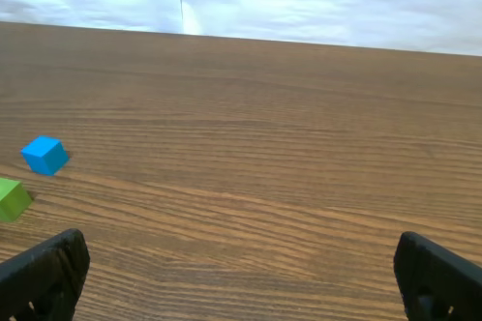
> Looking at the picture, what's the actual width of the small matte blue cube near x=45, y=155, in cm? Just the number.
3.5
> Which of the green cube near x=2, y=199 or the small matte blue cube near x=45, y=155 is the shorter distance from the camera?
green cube
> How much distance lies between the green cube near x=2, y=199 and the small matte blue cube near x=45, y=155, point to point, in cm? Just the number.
5.7
